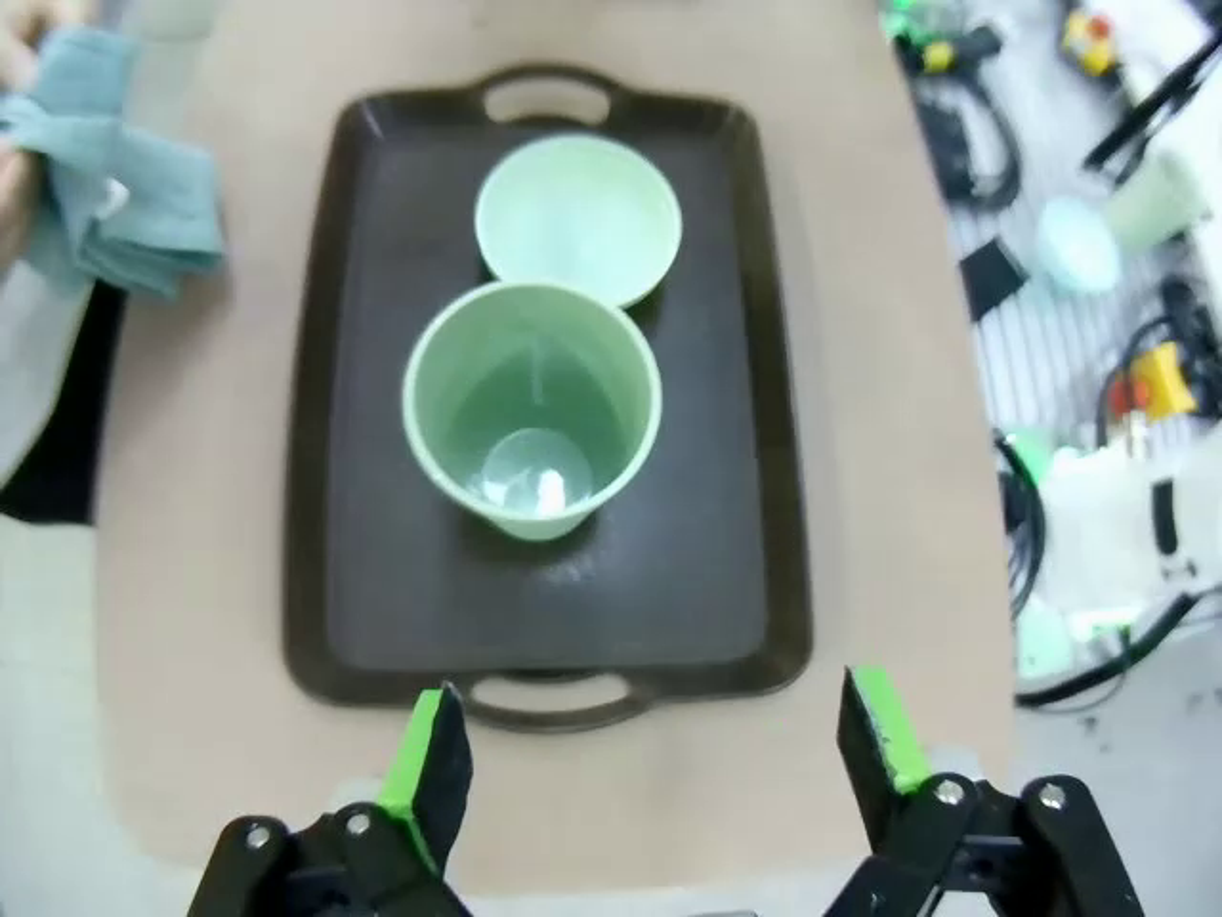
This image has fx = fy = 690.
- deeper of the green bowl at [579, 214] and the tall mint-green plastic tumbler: the green bowl
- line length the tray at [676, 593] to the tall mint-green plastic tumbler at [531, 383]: 0.146 m
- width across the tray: 0.285 m
